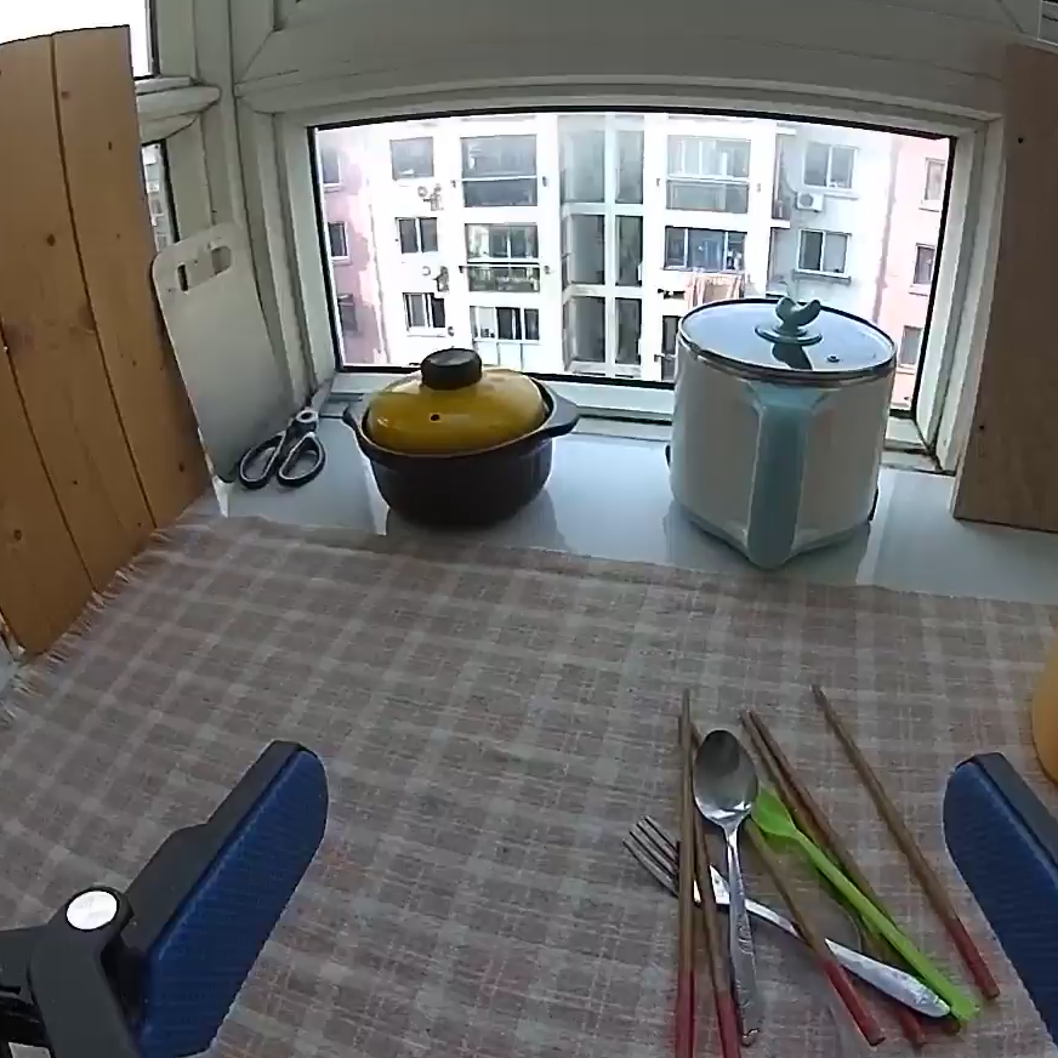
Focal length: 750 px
If the robot must leave behind whichever item appears nearer the bottom of the photo, which of the metal spoon at (722, 769) or the yellow lid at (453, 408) does it take?
Answer:
the yellow lid
Which is horizontally closer to the left edge of the image, the yellow lid or the metal spoon at (722, 769)?
Answer:
the yellow lid
Cropping slivers off the image's upper edge, which object is lost sooner, the metal spoon at (722, 769) or the yellow lid?
Answer:
the yellow lid
From the camera's angle, does the yellow lid head right if it's pushed at the metal spoon at (722, 769)?
Answer:
yes
With view-space z negative in front of the camera, would the green plastic spoon at (769, 813) or the yellow lid have a z of greater magnitude? Answer the green plastic spoon at (769, 813) or the yellow lid.
Answer:
the yellow lid
Judging sizes from this photo as if everything were the same distance away, would you overestimate or underestimate the size of the yellow lid relative to the green plastic spoon at (769, 813)?
Answer:
underestimate
